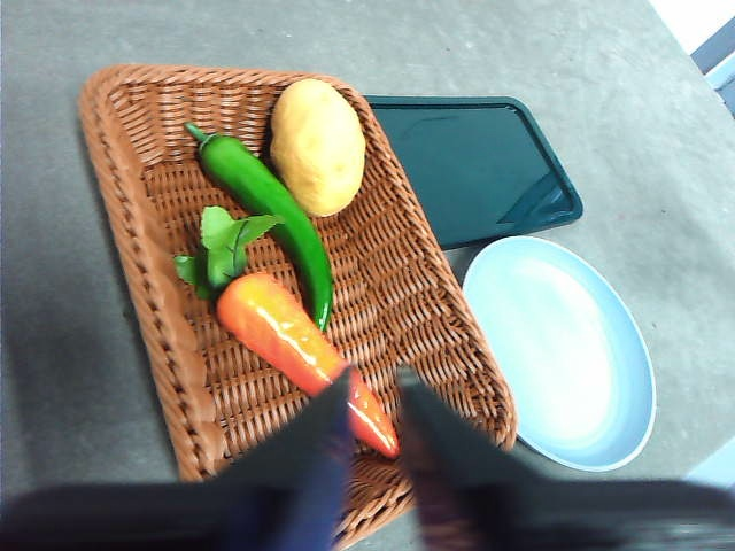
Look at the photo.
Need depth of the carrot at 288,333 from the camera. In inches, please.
roughly 11.6 inches
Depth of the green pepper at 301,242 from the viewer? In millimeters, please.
roughly 338 millimeters
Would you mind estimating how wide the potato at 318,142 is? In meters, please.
roughly 0.066 meters
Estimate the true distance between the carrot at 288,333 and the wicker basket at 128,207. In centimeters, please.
roughly 10.7 centimeters
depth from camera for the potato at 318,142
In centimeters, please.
roughly 33.6 centimeters
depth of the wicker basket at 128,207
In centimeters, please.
roughly 26.9 centimeters
